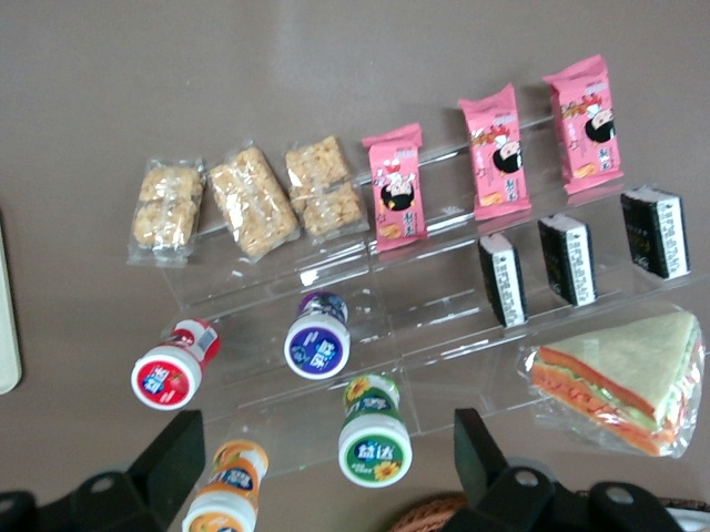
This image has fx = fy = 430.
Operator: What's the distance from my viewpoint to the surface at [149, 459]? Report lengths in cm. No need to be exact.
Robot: 11 centimetres.
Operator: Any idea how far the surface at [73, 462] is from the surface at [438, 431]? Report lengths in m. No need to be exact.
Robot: 0.51 metres.
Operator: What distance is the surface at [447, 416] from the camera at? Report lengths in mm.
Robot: 572 millimetres.
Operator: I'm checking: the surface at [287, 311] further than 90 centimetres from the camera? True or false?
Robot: False.
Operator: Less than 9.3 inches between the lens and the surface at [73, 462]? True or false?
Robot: False.
